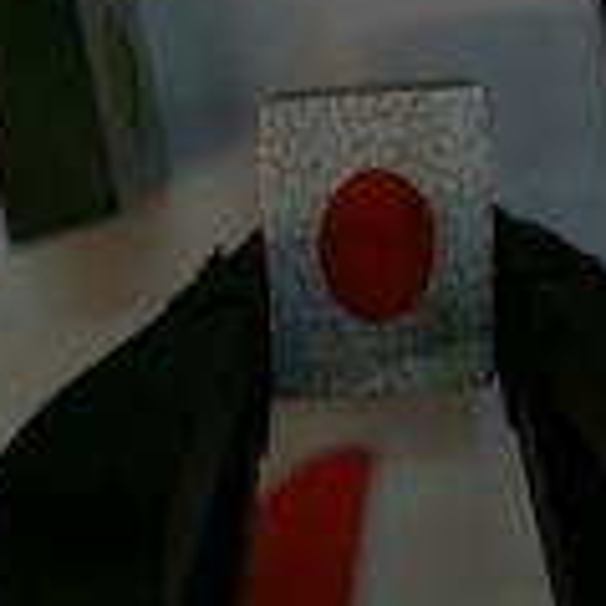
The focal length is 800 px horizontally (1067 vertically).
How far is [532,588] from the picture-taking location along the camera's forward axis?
0.18m

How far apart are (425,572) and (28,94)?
0.11 metres

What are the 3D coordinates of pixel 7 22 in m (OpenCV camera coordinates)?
(-0.052, -0.037, 0.139)

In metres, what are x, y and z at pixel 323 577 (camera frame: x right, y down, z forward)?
(0.005, 0.046, 0.186)

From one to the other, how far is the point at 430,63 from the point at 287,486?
0.08 metres

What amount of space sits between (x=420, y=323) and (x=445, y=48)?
2.52 inches

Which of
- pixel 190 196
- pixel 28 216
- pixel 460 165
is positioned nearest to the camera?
pixel 460 165

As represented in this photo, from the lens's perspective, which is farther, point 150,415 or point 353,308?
point 353,308

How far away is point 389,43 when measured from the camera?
0.17 metres

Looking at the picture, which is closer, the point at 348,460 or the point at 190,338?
the point at 190,338

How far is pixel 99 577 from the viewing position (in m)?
0.07

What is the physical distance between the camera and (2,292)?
0.598 ft

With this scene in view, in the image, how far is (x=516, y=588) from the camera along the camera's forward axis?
0.18 metres

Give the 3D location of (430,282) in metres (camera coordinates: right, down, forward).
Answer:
(0.019, -0.002, 0.119)

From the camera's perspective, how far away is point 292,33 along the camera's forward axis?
168 mm

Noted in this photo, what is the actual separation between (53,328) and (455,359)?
0.330ft

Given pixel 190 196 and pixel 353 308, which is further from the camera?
pixel 190 196

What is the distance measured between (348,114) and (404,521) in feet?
0.29

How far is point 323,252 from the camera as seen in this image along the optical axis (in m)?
0.12

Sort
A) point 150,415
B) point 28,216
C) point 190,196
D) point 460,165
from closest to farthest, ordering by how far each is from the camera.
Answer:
point 150,415
point 460,165
point 28,216
point 190,196

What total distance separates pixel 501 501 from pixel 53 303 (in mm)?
105

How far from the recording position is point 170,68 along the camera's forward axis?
171 mm

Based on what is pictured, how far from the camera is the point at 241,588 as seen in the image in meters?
0.11
